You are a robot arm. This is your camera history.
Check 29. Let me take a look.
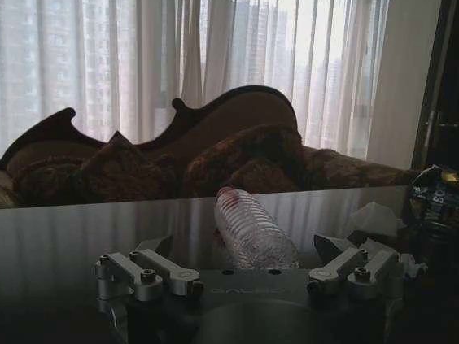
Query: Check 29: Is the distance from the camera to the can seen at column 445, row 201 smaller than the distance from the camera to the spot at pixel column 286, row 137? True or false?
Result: True.
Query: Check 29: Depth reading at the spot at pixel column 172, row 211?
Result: Approx. 0.52 meters.
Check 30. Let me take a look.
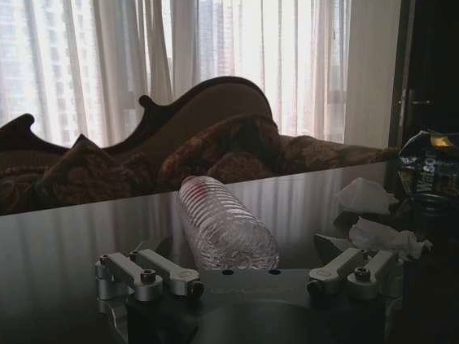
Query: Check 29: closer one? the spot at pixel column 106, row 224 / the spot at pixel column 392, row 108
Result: The spot at pixel column 106, row 224.
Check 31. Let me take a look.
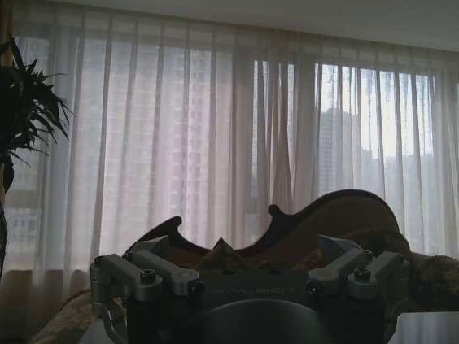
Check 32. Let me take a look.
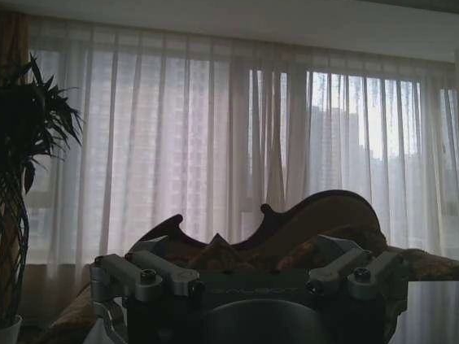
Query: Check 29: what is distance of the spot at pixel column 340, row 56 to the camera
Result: Approx. 2.83 meters.
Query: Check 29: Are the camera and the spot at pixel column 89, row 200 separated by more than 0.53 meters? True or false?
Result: True.
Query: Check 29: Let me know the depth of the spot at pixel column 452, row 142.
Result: Approx. 2.08 meters.
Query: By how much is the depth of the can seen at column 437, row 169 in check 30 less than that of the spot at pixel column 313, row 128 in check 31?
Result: 2.12 meters.
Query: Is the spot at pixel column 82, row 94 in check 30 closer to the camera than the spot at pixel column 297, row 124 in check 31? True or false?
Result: True.
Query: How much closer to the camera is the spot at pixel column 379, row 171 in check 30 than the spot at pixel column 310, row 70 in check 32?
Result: 2.17 meters.
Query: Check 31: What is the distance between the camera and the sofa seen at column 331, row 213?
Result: Approx. 1.85 meters.
